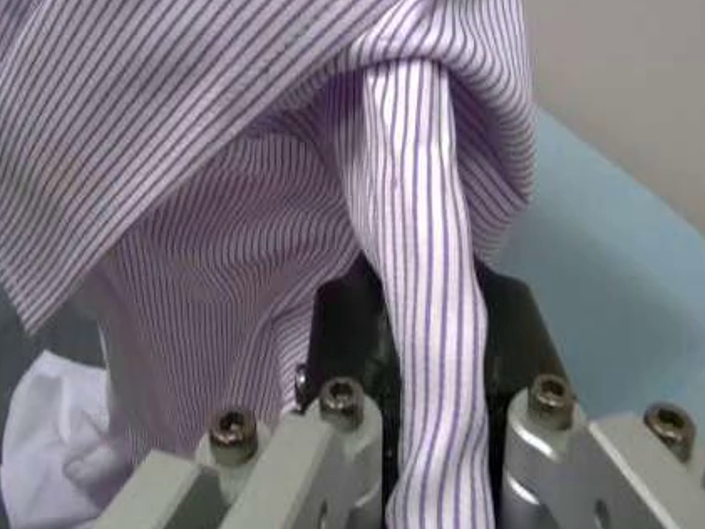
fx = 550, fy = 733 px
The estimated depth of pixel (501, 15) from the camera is 5.0 in.
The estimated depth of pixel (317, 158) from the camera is 5.4 in.
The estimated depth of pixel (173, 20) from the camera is 4.6 in.
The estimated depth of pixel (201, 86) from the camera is 4.7 in.
